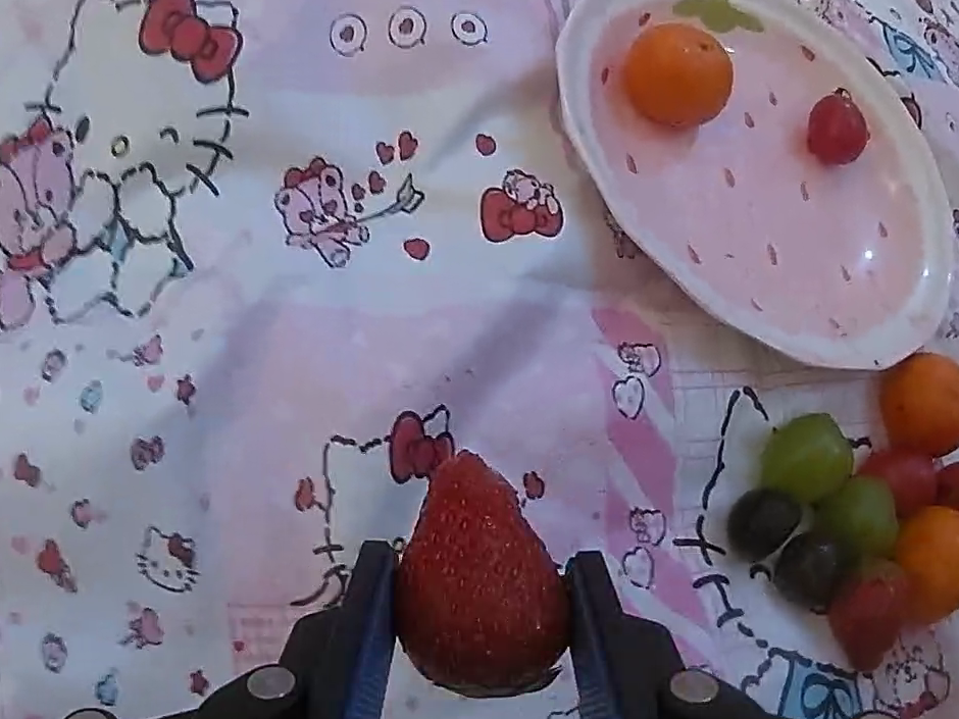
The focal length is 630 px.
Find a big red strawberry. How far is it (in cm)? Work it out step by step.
Location: (484, 620)
Endpoints: (397, 573), (558, 573)
Apparent size = 558 − 397 = 161 px
Actual size ≈ 2.9 cm
Distance = focal length × actual size ÷ apparent size = 630 × 2.9 ÷ 161 = 11.3 cm
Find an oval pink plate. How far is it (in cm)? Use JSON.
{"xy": [829, 266], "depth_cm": 23.6}
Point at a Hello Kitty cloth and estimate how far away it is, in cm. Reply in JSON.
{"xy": [206, 215], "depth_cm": 18.9}
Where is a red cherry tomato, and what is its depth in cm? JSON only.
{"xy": [841, 133], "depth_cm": 23.0}
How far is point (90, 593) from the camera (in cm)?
14.4
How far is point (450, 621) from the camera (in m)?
0.104
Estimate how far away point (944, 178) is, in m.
0.248
